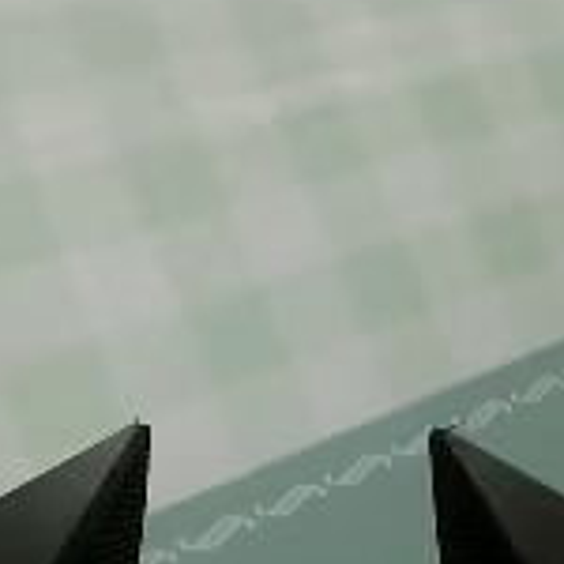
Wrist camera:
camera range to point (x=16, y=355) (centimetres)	35.7
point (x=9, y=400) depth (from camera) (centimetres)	35.1
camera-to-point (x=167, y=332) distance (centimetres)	37.9
